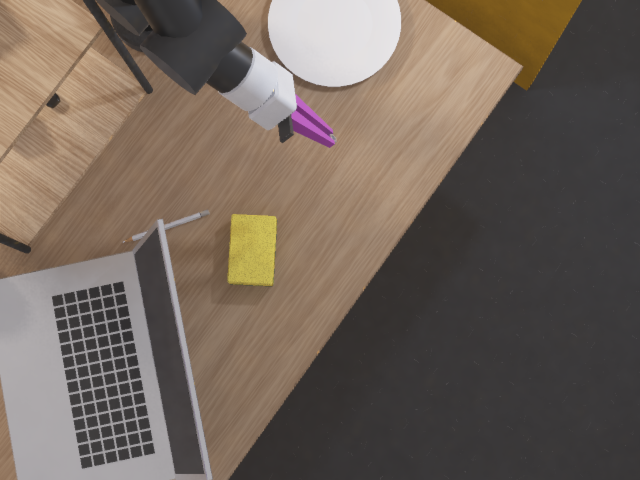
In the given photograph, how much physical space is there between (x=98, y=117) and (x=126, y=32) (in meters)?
0.139

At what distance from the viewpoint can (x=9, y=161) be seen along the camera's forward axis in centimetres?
167.3

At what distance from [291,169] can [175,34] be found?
0.414 meters

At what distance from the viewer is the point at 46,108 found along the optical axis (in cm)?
168.3

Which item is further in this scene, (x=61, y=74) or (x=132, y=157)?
(x=132, y=157)

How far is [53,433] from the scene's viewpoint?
1614mm

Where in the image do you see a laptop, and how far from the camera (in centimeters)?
[101,370], 162.5 centimeters

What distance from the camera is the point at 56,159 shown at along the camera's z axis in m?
1.672

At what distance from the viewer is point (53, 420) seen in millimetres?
1617

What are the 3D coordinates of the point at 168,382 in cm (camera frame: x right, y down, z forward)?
(-21.6, 20.3, 153.9)

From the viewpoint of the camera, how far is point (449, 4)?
85.13 inches

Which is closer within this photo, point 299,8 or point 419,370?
point 299,8

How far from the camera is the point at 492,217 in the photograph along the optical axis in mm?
2280

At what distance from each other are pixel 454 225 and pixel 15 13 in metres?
1.148

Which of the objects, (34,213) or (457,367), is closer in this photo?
(34,213)

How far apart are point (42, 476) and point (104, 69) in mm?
629

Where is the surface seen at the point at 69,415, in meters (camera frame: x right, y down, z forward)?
(-0.376, 0.263, 1.617)

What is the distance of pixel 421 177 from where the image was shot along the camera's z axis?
166.5 cm
